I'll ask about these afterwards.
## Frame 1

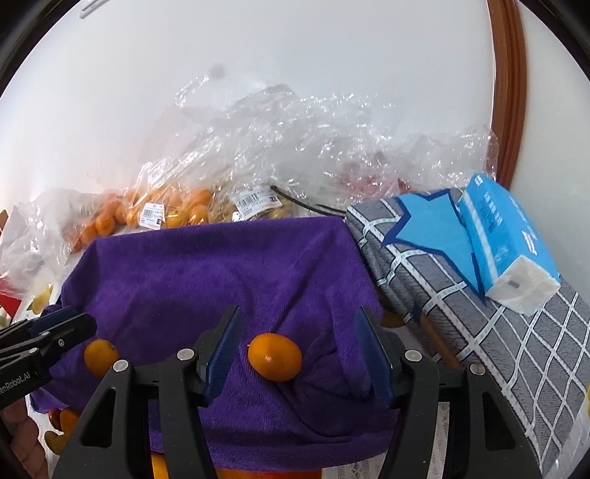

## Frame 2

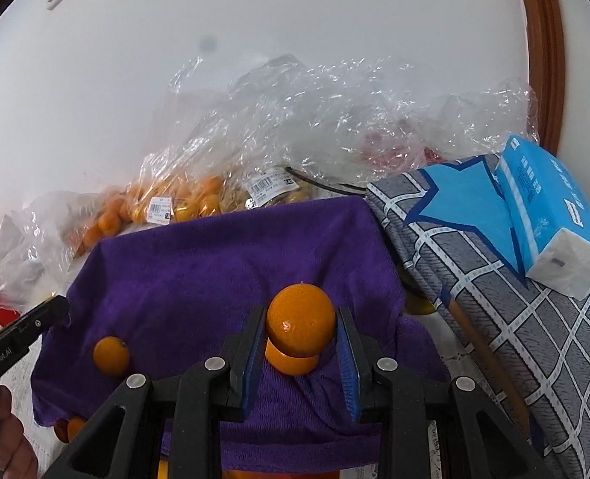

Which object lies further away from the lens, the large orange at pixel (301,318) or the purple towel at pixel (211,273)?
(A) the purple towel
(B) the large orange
A

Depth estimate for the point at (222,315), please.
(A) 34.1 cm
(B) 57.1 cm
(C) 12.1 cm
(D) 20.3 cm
D

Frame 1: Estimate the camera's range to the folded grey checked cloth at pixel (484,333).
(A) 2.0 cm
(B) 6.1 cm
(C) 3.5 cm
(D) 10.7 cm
D

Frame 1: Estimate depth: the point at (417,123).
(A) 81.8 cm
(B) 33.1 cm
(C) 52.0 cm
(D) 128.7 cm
B

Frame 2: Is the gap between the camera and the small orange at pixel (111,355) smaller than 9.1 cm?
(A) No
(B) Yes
A

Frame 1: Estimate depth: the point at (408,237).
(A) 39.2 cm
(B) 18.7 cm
B

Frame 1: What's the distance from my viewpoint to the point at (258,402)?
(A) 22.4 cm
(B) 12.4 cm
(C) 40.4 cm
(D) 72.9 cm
B

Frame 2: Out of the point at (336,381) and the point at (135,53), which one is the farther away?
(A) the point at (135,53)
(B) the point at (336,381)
A

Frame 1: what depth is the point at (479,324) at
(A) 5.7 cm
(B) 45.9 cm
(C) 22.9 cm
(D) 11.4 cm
D

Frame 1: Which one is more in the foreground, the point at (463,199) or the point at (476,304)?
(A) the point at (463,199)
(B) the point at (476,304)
B

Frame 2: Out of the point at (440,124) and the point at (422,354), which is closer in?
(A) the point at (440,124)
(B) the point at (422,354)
B

